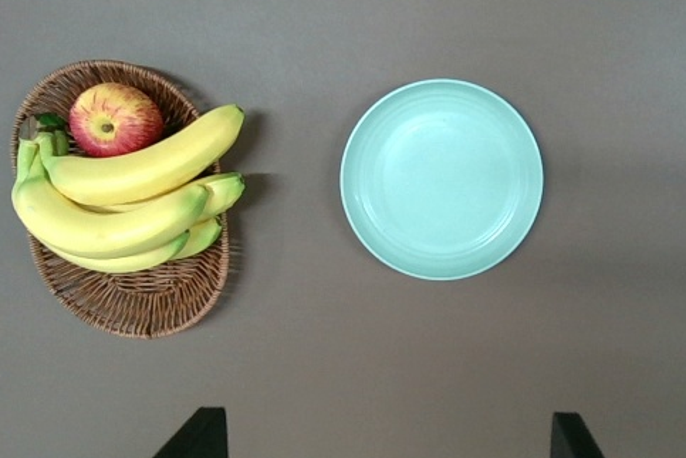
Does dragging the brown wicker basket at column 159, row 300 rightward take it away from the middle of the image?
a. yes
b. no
b.
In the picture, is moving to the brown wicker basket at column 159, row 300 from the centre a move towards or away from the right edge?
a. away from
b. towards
a.
